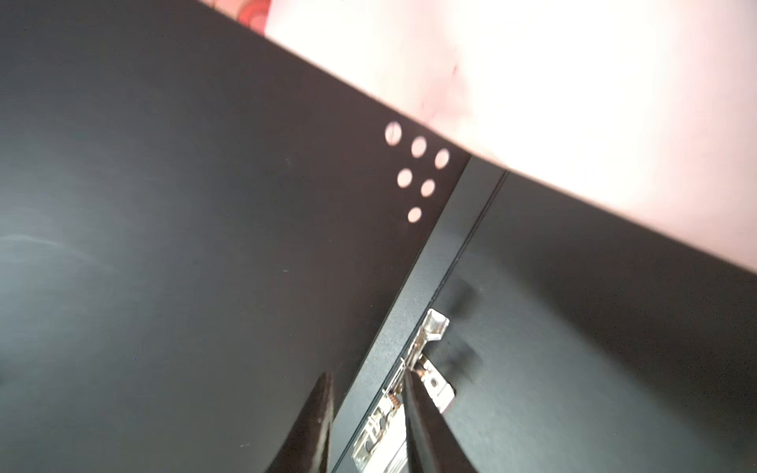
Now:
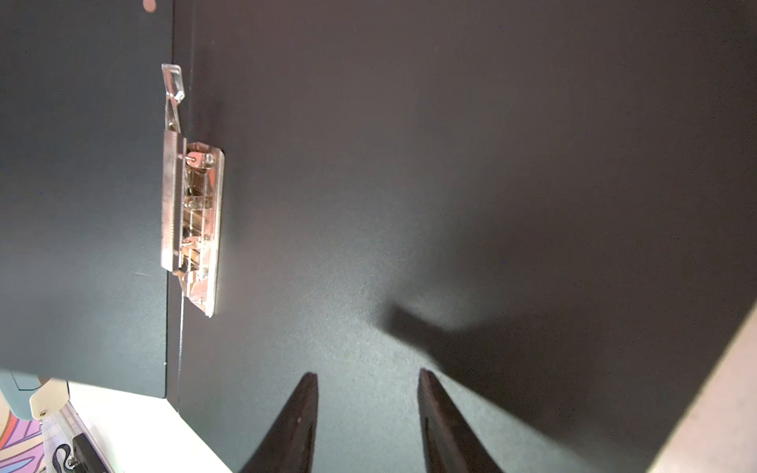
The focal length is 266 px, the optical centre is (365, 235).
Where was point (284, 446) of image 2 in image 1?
on the gripper
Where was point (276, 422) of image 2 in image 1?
on the gripper
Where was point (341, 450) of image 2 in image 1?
out of view
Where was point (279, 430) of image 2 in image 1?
on the gripper
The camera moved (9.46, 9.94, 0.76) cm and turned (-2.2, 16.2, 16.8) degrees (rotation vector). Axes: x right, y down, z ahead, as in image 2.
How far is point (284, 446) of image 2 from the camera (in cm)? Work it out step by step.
In image 1: it moves with the camera, so can't triangulate
Estimated depth ≈ 6.2 cm
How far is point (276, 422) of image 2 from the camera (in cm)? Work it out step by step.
In image 1: it moves with the camera, so can't triangulate
Estimated depth ≈ 7.0 cm
